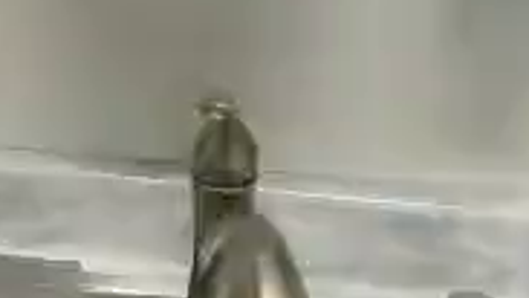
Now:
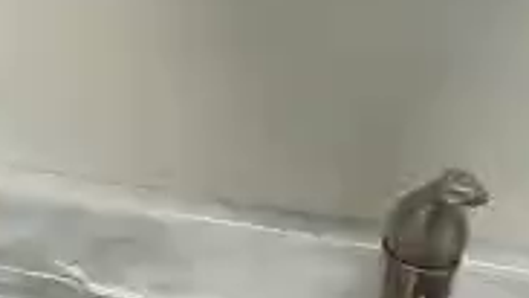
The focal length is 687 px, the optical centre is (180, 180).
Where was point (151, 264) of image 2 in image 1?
[13, 218]
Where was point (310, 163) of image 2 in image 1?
[145, 114]
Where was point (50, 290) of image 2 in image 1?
out of view
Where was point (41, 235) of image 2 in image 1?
out of view
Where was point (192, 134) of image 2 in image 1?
[38, 94]
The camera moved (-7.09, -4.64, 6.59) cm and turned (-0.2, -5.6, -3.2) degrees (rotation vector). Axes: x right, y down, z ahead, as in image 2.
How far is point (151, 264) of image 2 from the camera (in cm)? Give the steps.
Same point in image 1: (13, 218)
Lens distortion: small
Without the rotation = (13, 218) rotated by (0.2, 5.6, 3.2) degrees = (81, 208)
Disparity in x = 81 - 151 = -70 px
Pixels from centre = 81 - 180 = -99 px
Depth = (focal length × move right - pixels from centre × move ahead) / disparity = (687 × (-7.09) - (-99) × 6.59) / (-70) = (-4870.83 - (-652.41)) / (-70) = -4218.42 / (-70) = 60.3 cm
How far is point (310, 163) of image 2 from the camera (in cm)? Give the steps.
Same point in image 1: (145, 114)
Lens distortion: small
Without the rotation = (145, 114) rotated by (0.2, 5.6, 3.2) degrees = (216, 112)
Disparity in x = 216 - 310 = -94 px
Pixels from centre = 216 - 180 = 36 px
Depth = (focal length × move right - pixels from centre × move ahead) / disparity = (687 × (-7.09) - 36 × 6.59) / (-94) = (-4870.83 - 237.24) / (-94) = -5108.07 / (-94) = 54.3 cm
